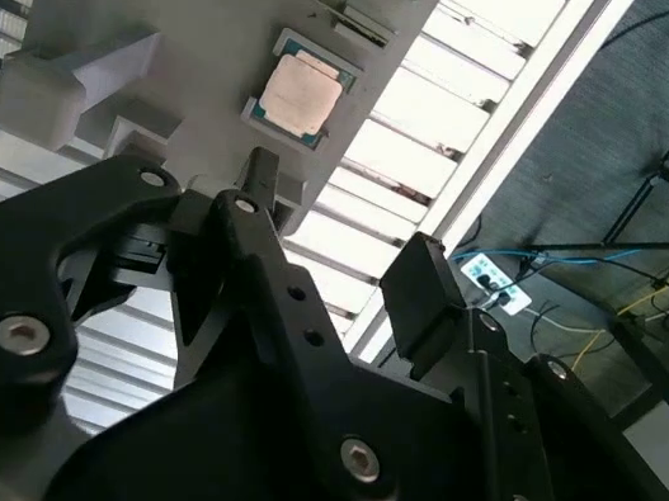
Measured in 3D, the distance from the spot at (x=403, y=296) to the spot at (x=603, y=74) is 122.3 cm.
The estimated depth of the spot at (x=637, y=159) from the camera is 125.4 cm.
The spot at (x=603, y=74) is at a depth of 114.4 cm.
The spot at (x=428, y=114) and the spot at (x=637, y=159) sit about 114.2 cm from each other.
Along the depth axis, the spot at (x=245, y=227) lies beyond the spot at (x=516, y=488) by 3.1 cm.
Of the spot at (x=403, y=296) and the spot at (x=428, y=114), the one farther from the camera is the spot at (x=428, y=114).
